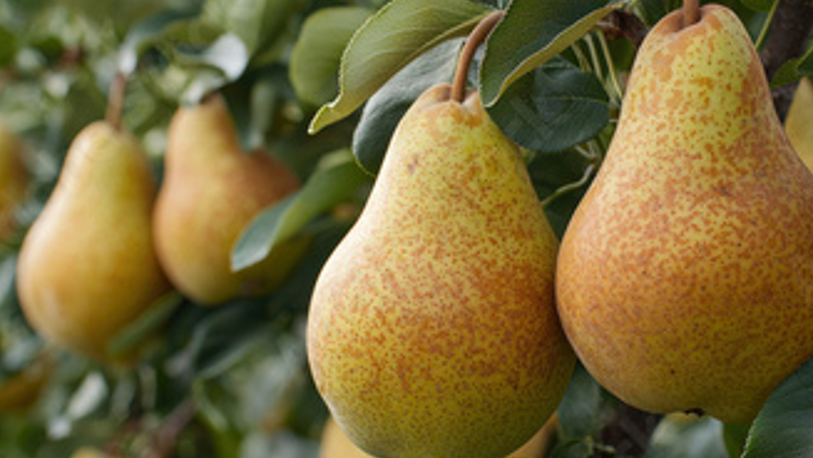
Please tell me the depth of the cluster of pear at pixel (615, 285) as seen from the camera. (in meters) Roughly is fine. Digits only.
0.41

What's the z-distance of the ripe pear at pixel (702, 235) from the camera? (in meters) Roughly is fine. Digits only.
0.40

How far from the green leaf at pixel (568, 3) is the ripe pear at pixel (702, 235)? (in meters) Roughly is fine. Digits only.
0.07

